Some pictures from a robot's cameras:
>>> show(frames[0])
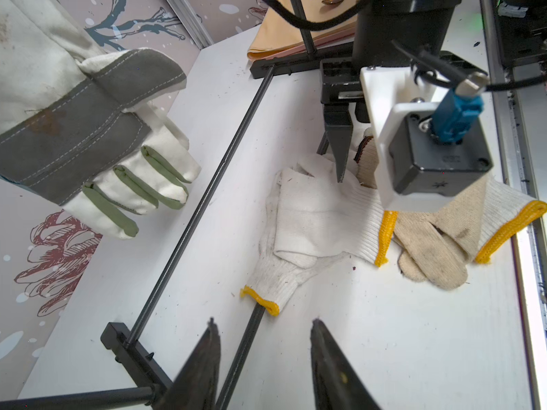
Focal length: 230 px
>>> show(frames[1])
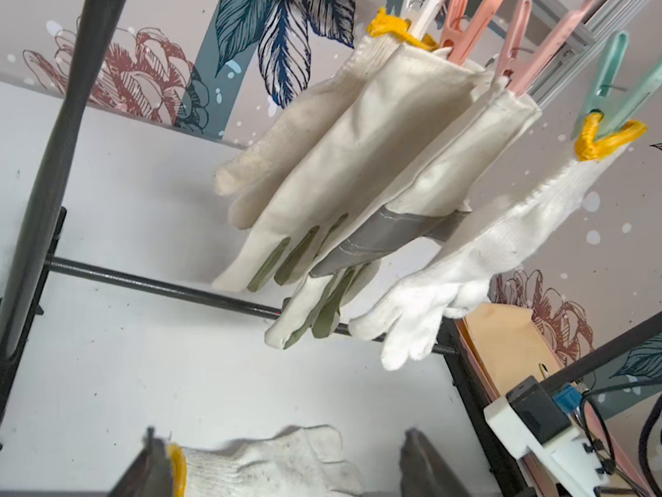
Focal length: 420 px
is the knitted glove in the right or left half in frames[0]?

Left

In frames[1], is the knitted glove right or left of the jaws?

Right

